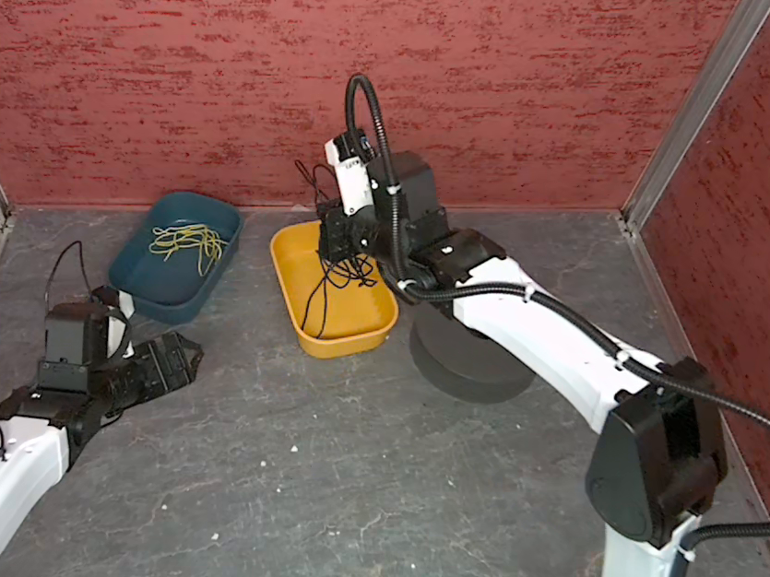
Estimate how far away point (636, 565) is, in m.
0.576
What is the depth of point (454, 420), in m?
0.979
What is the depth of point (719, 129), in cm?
104.1
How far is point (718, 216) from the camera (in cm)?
104.1
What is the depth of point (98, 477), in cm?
92.1
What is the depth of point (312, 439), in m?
0.957
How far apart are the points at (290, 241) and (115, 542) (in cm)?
52.8
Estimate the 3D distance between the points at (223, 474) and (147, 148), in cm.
57.0
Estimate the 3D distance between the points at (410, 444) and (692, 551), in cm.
43.6
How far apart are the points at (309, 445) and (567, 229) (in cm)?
64.3
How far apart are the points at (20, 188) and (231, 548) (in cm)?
77.4
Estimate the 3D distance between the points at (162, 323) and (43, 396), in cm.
43.9
